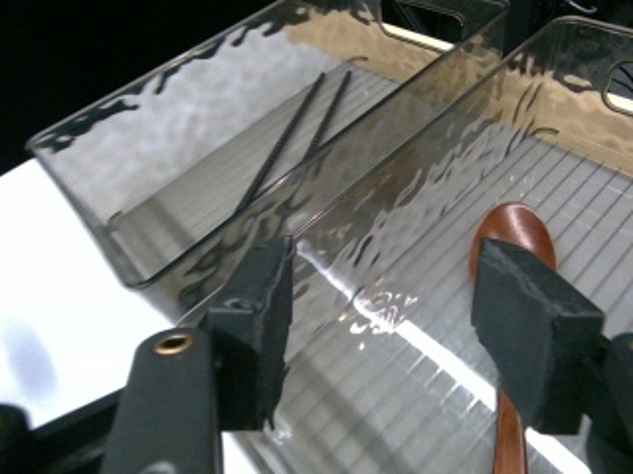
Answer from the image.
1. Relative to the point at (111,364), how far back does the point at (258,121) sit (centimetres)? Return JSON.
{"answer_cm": 10.6}
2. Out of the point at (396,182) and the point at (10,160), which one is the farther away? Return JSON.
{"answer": "point at (10,160)"}
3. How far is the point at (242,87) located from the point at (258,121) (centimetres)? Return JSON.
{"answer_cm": 3.1}
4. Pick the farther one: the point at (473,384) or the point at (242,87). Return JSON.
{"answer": "point at (242,87)"}
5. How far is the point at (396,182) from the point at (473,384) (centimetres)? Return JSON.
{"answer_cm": 10.0}
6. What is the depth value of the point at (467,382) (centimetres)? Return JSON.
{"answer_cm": 19.4}
